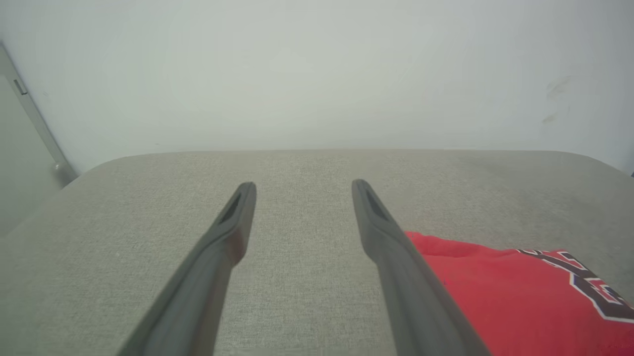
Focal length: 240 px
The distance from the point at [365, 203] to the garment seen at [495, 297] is 7.6 inches.
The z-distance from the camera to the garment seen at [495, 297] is 7.7 inches.
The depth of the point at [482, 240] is 11.3 inches.
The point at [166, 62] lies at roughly 22.1 inches from the camera.
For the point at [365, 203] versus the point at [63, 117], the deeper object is the point at [63, 117].
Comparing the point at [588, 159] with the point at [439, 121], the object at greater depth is the point at [439, 121].
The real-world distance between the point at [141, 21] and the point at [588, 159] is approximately 40.1 inches.
